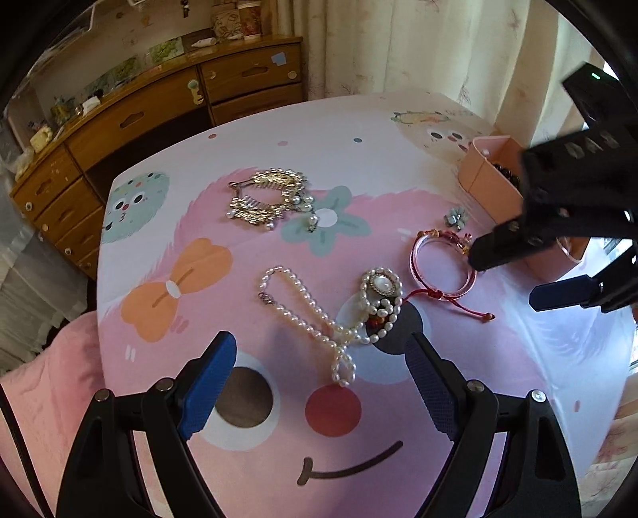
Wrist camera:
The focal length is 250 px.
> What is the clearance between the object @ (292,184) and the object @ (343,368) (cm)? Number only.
5.2
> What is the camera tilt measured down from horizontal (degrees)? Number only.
59
